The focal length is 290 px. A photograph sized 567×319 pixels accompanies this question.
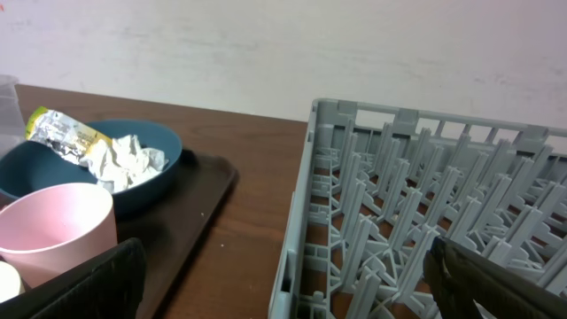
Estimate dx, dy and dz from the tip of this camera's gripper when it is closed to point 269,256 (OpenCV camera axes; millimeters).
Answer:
(-12, 70, 210)

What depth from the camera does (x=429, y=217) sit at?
34.3 cm

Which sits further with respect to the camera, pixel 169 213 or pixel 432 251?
pixel 169 213

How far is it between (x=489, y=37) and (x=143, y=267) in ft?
1.995

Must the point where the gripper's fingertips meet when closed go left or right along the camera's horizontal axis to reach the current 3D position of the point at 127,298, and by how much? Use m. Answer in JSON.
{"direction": "left", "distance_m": 0.047}

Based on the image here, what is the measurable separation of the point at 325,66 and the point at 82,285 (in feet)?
1.771

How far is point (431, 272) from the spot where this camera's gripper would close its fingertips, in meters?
0.048

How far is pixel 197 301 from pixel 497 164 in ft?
1.460

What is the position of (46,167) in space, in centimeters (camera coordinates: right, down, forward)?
(-30.5, 1.1, 37.0)

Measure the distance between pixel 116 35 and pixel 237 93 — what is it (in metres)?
0.275

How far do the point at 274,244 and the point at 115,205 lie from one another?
0.175 metres

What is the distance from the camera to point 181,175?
16.09 inches

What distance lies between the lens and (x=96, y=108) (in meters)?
0.588

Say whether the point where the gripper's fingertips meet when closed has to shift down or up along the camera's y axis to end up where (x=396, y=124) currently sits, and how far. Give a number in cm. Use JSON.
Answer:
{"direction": "up", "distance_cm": 8.7}

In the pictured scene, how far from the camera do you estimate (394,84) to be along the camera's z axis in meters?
0.545

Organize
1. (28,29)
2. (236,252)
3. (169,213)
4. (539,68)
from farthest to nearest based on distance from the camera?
1. (28,29)
2. (539,68)
3. (169,213)
4. (236,252)

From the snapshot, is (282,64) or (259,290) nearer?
(259,290)

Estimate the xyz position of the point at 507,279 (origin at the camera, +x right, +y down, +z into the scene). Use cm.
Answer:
(5.3, 2.8, 6.6)

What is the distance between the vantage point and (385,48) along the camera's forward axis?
517 mm

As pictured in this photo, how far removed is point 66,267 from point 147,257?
89mm

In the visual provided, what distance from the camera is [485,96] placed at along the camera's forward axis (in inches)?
20.81

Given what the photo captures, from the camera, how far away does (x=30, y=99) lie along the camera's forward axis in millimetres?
601

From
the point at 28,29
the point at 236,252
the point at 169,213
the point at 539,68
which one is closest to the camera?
the point at 236,252

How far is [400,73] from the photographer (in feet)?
1.751

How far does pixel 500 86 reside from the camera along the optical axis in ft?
1.695

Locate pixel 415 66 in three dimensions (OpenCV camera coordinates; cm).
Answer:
(24.7, -16.9, 52.3)

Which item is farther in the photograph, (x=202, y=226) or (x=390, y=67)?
(x=390, y=67)
